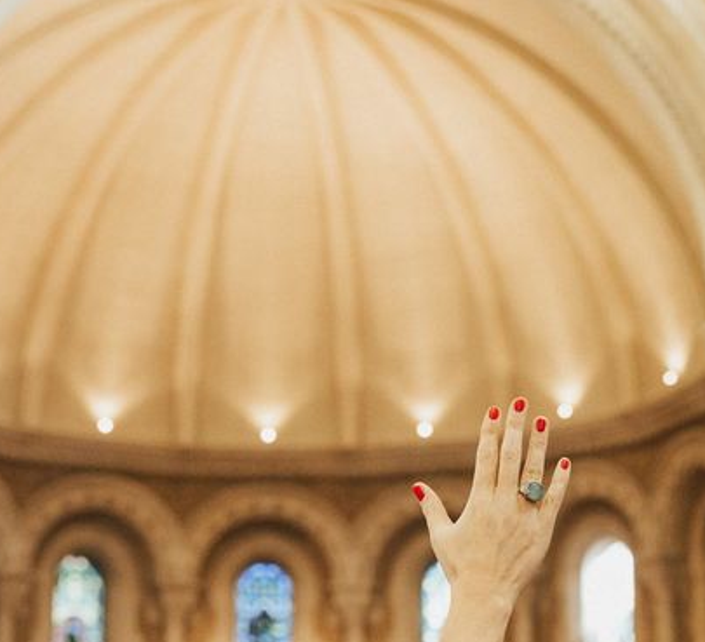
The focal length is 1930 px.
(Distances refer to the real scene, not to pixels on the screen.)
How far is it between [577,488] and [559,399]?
0.90 meters

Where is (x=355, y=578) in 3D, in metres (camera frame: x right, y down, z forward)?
(0.04, 2.64, 19.70)

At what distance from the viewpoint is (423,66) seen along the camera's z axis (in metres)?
18.1

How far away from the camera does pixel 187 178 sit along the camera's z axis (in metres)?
18.9

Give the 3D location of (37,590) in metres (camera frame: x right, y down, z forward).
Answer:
(-3.17, 2.71, 19.19)

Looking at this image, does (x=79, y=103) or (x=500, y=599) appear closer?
(x=500, y=599)

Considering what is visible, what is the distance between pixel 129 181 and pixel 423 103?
9.70 feet

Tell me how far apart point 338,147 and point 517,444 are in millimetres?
17004

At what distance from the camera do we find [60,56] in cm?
1736

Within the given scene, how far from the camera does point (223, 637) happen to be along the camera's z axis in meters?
19.8

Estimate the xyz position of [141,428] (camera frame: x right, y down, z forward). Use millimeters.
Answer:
(-2148, 1100, 19551)

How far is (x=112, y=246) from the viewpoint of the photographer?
19.0 meters

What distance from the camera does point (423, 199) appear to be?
19.1m

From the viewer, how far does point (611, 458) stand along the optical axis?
1886 cm

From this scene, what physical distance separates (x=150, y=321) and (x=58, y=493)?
197 cm

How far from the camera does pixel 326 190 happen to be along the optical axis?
19.2 meters

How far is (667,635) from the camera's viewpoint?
1801 centimetres

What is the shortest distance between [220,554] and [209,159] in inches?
165

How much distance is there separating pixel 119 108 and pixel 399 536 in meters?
5.37

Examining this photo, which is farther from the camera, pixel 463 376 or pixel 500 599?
pixel 463 376
